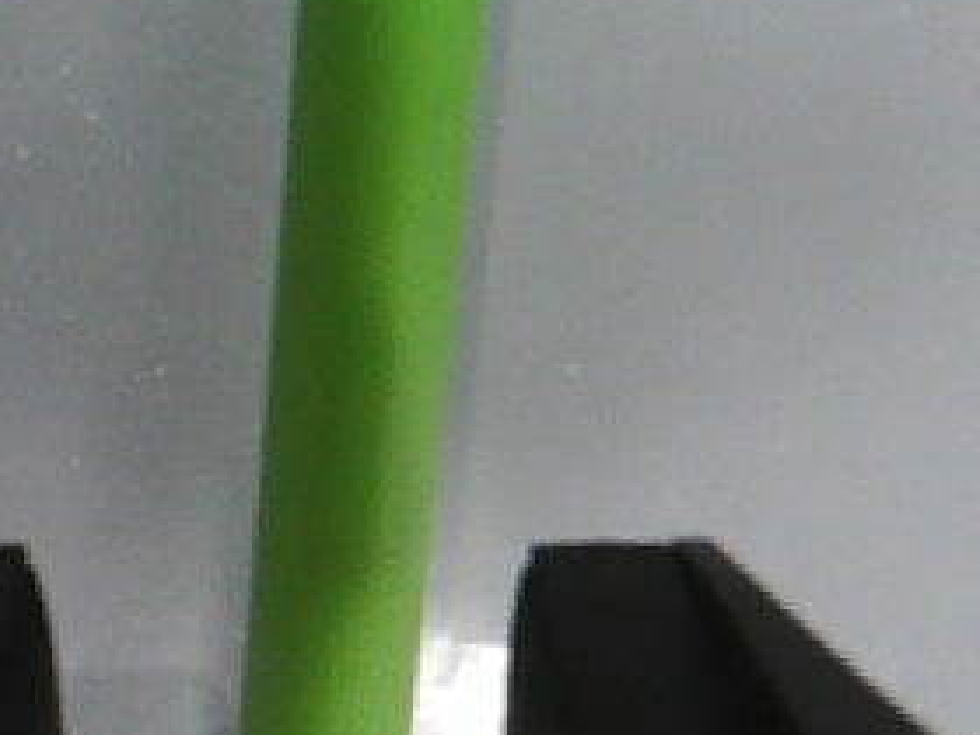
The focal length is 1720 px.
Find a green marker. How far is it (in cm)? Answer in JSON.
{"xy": [386, 71], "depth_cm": 13.4}
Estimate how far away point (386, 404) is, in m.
0.14
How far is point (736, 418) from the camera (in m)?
0.15
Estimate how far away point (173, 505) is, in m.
0.15
